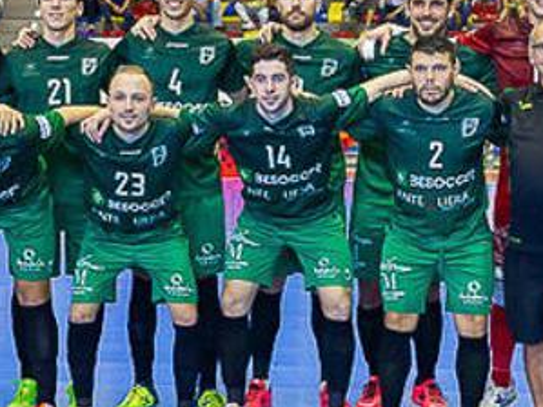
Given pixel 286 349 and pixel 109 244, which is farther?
pixel 286 349

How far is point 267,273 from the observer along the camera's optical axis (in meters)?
6.23

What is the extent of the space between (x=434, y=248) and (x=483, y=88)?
0.65 meters

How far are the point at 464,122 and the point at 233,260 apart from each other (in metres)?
1.09

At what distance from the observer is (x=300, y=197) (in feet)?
20.2

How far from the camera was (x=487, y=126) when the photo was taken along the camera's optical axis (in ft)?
19.5

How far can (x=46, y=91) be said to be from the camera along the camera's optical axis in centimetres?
643

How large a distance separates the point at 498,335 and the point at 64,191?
201 cm

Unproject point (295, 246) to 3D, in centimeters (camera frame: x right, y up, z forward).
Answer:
(9, -17, 618)

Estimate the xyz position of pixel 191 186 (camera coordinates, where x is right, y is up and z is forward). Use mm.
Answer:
(-338, 73, 6441)

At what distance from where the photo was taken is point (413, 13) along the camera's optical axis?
20.7 feet

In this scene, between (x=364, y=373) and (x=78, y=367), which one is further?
(x=364, y=373)

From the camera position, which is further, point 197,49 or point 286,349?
point 286,349

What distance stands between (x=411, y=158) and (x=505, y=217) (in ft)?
2.31

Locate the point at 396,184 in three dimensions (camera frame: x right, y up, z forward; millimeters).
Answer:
(494, 76, 6096)

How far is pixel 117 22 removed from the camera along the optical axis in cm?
2056

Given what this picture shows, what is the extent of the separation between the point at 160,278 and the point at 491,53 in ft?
5.68

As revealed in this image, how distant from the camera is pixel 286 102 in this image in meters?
5.93

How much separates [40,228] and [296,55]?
4.29 ft

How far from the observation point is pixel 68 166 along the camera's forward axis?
255 inches

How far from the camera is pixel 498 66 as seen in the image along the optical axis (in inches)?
258
